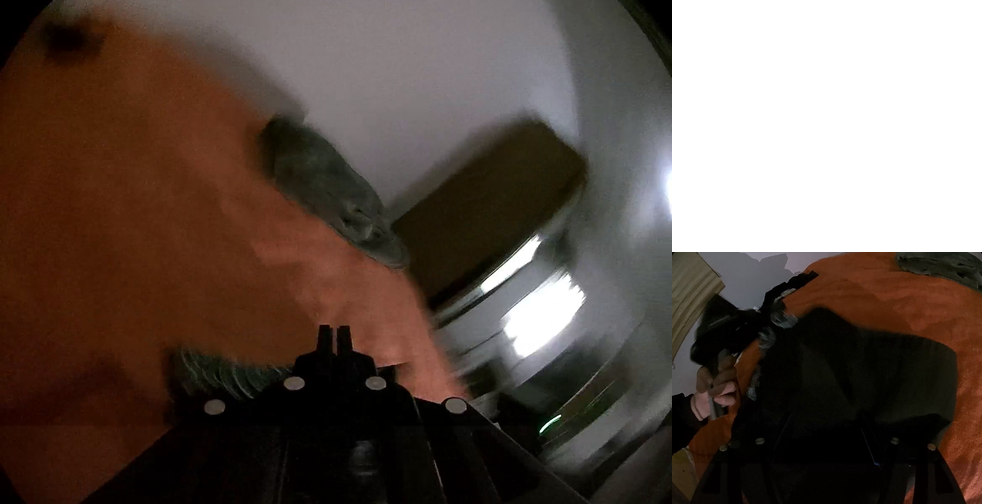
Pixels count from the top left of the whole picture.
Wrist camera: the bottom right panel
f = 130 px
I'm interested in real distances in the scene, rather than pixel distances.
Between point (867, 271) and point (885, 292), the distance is 19.1 centimetres.
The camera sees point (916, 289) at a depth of 17.7 centimetres.
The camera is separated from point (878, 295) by 21.6 centimetres.
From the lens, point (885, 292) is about 21.1 centimetres away.
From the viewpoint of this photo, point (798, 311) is 33.7 centimetres away.
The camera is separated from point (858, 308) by 21.9 centimetres.
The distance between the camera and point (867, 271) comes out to 30.5 centimetres.
